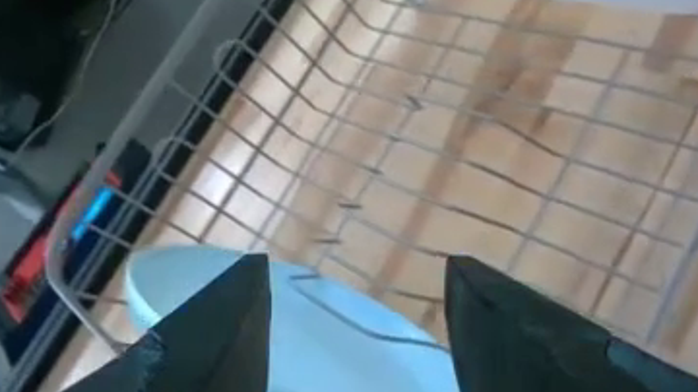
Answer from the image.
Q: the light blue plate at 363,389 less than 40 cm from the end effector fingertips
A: Yep.
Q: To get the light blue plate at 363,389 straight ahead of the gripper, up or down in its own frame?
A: Down.
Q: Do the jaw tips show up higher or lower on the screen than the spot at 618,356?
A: Higher.
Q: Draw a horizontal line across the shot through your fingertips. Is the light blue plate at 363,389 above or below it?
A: Below.
